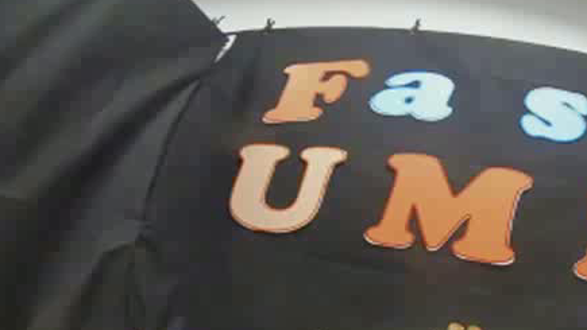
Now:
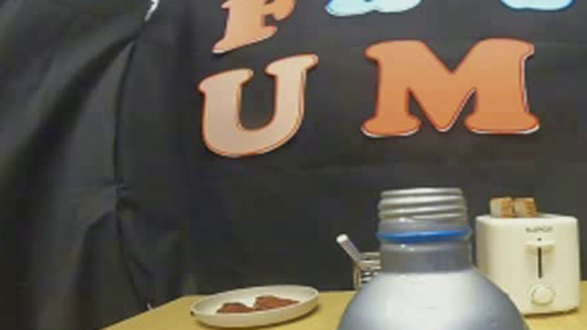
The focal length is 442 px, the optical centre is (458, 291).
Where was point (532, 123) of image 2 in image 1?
[509, 256]
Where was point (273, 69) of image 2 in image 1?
[307, 155]
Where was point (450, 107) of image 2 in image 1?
[443, 229]
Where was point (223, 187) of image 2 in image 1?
[233, 252]
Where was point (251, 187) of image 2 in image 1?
[257, 259]
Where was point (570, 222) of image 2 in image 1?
out of view
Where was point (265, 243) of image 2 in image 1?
[257, 308]
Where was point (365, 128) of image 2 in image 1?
[366, 234]
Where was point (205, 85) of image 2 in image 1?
[246, 152]
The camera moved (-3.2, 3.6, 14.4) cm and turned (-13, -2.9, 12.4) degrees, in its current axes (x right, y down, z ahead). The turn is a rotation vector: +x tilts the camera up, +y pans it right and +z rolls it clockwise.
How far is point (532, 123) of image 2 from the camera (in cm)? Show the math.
Same point in image 1: (509, 256)
Lens distortion: too large to triangulate
Depth ≈ 78.4 cm
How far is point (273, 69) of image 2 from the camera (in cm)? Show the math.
Same point in image 1: (307, 155)
Lens distortion: too large to triangulate
Depth ≈ 76.2 cm
